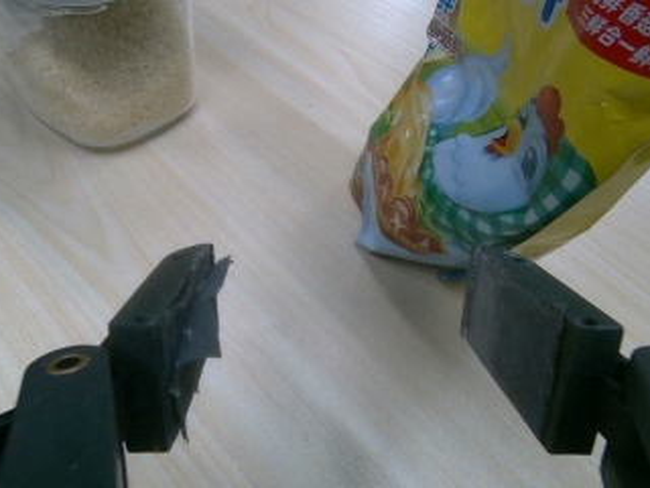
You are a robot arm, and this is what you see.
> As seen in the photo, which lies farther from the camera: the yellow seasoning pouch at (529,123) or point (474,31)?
Point (474,31)
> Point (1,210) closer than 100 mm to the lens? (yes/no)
No
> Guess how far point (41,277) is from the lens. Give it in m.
0.160 m
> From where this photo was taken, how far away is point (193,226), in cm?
18.6 cm
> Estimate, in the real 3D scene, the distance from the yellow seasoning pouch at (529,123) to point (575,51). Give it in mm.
25 mm
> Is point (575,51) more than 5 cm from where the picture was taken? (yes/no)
Yes
